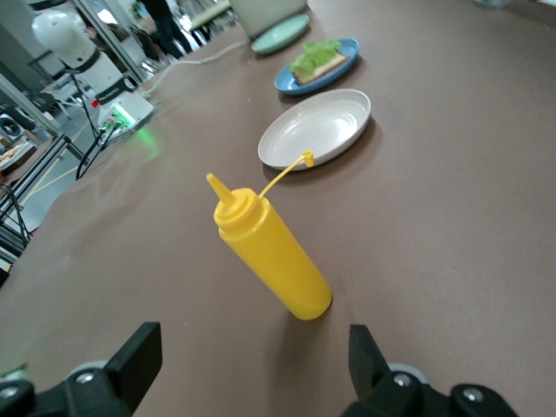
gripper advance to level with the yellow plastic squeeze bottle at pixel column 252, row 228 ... 10 cm
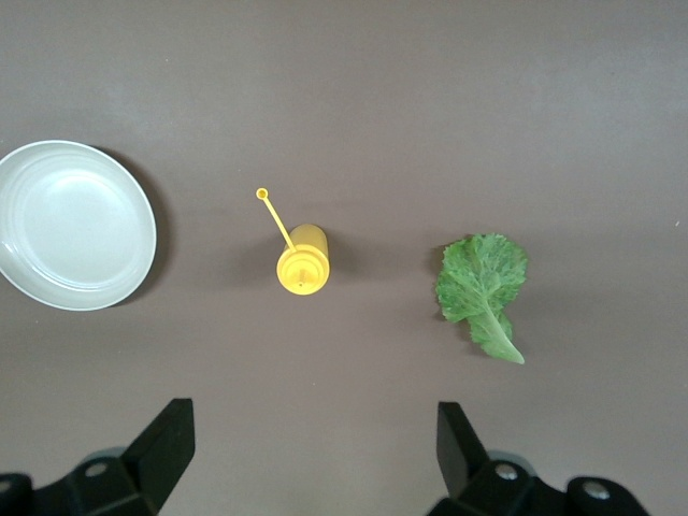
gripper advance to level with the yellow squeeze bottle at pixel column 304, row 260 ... 21 cm
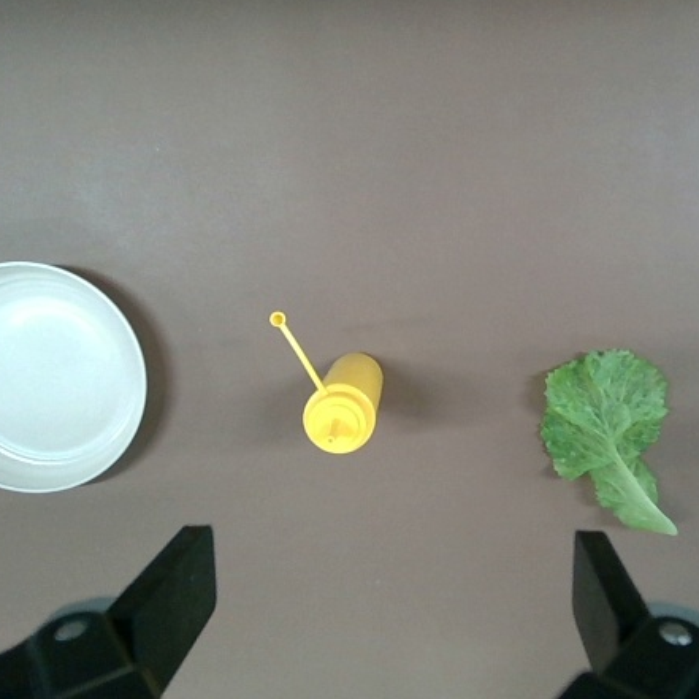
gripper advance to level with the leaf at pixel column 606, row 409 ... 36 cm
